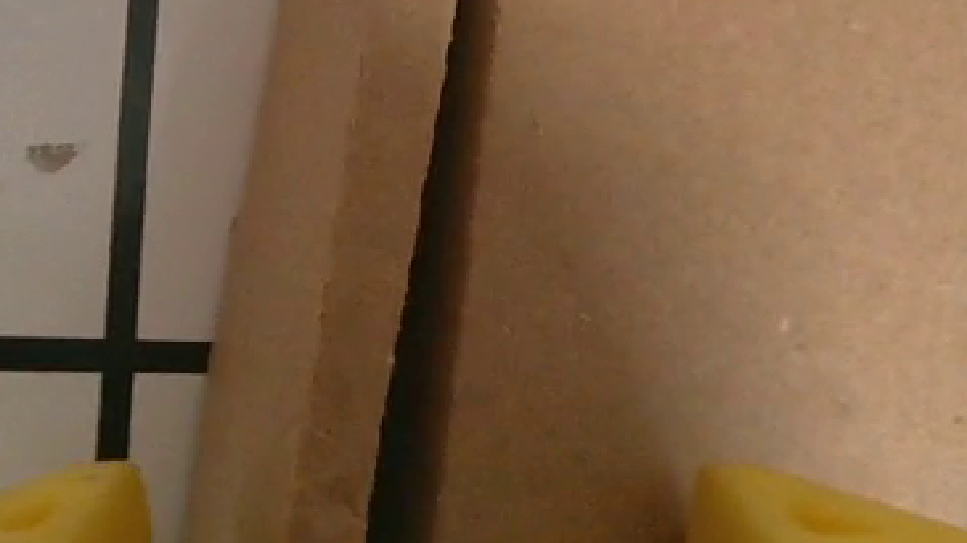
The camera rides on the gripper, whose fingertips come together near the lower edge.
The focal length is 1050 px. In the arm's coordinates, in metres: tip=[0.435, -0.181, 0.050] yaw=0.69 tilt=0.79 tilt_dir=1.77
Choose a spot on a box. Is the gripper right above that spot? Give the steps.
Box: pixel (690, 141)
Going straight down, the gripper lands at: (416, 517)
Gap right in the image ~ 0.025 m
Gap up in the image ~ 0.034 m
Image right, in the arm's axes = (cos(yaw), sin(yaw)) = (cos(0.69), sin(0.69)) = (0.771, 0.637)
Image up, in the arm's axes = (-sin(yaw), cos(yaw)) = (-0.637, 0.771)
Move = gap right * image right + gap up * image up = 0.025 * (0.771, 0.637) + 0.034 * (-0.637, 0.771) = (-0.002, 0.042) m
Target = tip + move = (0.435, -0.181) + (-0.002, 0.042) = (0.433, -0.139) m
Distance to move = sqrt((-0.002)**2 + 0.042**2) = 0.042 m
Lined up (within 0.02 m)? 0.042 >= 0.02, so no
